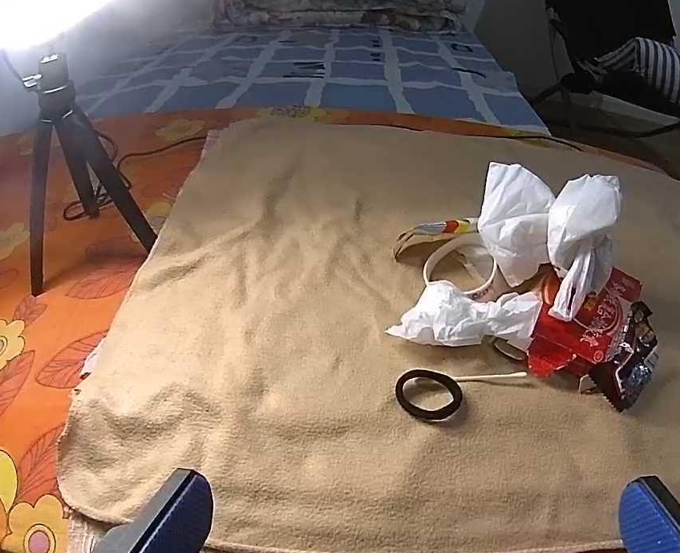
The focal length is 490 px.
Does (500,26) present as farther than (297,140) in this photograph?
Yes

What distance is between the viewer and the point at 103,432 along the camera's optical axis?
0.923ft

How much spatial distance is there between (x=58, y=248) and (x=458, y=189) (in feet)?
1.387

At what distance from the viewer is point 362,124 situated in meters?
0.667

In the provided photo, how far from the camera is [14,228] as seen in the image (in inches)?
19.37

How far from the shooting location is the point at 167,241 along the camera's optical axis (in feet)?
1.368

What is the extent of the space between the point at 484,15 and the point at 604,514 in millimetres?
1908

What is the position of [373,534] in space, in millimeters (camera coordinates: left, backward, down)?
(-15, -242, 139)

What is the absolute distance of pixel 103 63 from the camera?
1069 mm

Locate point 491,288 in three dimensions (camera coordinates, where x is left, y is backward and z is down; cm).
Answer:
(-11.6, -36.9, 0.8)

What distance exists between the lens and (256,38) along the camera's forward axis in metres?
1.218

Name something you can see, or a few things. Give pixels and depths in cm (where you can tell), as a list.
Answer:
- black ring (430,396)
- tape roll (462,271)
- crumpled tissue (462,319): 31.8 cm
- black tripod (55,101): 33.3 cm
- red box (586,327): 33.0 cm
- thin stick (494,377): 31.7 cm

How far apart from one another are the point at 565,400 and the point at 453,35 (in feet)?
4.393

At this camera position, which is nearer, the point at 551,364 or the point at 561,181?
the point at 551,364

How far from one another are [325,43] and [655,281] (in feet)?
3.411

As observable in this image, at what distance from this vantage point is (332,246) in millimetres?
417

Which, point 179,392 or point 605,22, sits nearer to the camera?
point 179,392

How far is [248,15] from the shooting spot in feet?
4.271
